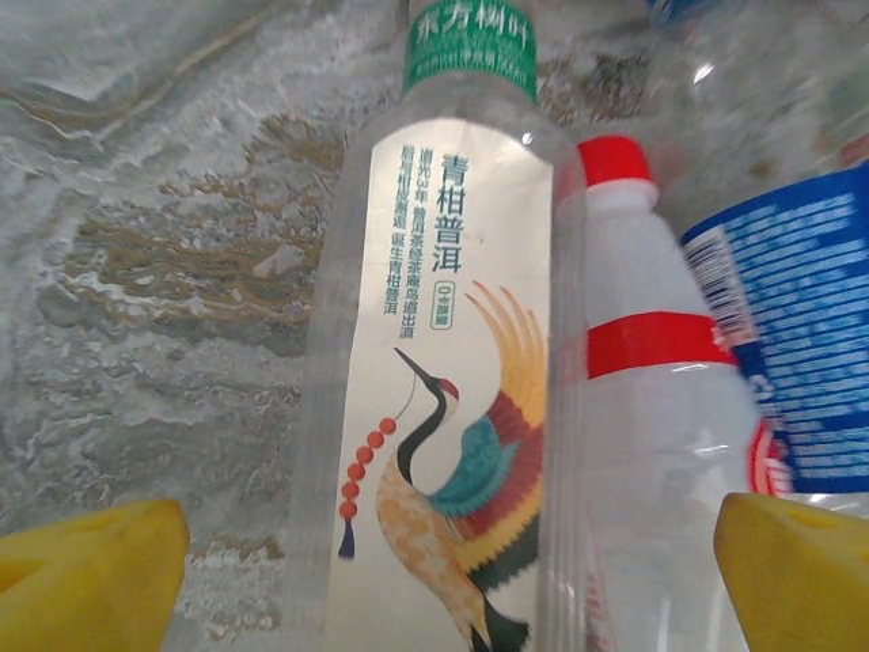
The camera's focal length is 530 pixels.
Prompt: Where does the blue label at [801, 340] sit relative to the end effector, in its frame, along all three axes? Use mm.
Response: right by 89, up by 12 and forward by 50

